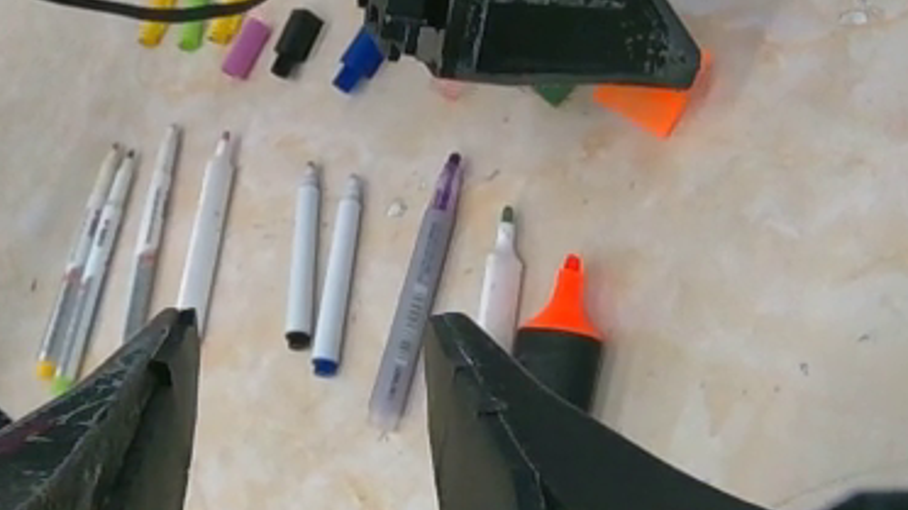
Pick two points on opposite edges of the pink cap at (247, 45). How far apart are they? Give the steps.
True size: about 3.2 cm
Opposite edges: (231, 74), (262, 19)
Size in the image = sqrt((262 - 231)^2 + (74 - 19)^2) = 63 px
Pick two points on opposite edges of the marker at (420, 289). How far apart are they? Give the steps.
True size: about 10.3 cm
Opposite edges: (381, 426), (458, 156)
Size in the image = sqrt((458 - 381)^2 + (426 - 156)^2) = 281 px
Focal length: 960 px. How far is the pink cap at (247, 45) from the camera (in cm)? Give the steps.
Depth = focal length * true size / size in the image = 960 * 3.2 / 63 = 48.8 cm
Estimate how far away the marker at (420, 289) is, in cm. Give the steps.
Depth = focal length * true size / size in the image = 960 * 10.3 / 281 = 35.2 cm
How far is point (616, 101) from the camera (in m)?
0.325
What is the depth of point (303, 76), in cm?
45.2
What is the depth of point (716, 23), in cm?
31.8
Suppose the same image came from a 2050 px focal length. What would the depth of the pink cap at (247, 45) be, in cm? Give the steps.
Depth = focal length * true size / size in the image = 2050 * 3.2 / 63 = 104.1 cm
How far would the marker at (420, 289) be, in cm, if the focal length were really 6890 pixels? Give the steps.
Depth = focal length * true size / size in the image = 6890 * 10.3 / 281 = 252.6 cm
